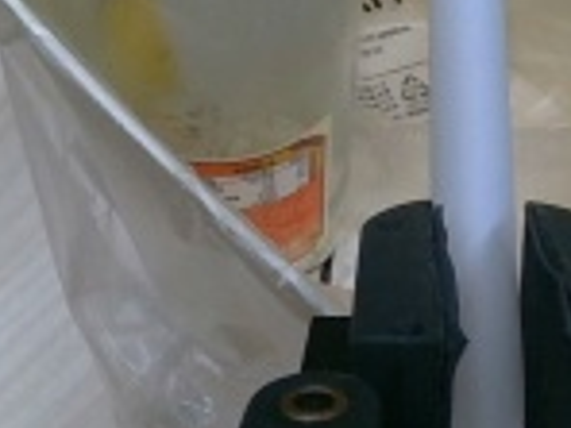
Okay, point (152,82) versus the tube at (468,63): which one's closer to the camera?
It looks like the tube at (468,63) is nearer.
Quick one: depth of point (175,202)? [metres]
Maybe 0.135 metres.
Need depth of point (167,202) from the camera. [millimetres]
Maybe 137 millimetres.
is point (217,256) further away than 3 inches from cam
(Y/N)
Y
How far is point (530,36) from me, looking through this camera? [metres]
Point (530,36) sits about 0.278 metres away.
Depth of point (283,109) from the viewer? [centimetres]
Approximately 18.0 centimetres.
